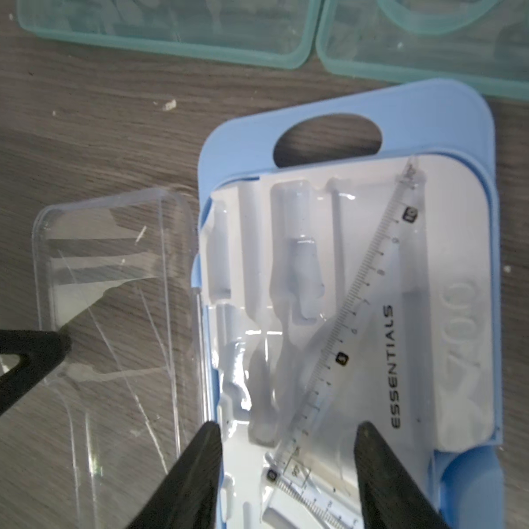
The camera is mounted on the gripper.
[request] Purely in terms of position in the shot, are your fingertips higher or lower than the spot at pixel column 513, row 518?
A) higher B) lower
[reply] A
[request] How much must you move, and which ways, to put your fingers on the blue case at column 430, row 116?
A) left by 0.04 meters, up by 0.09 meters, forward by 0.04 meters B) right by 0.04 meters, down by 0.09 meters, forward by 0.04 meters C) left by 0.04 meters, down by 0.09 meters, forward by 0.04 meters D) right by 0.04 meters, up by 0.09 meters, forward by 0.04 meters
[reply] D
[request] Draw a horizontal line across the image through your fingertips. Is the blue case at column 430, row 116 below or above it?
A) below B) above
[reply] B
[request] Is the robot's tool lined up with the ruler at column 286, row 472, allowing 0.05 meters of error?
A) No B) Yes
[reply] B
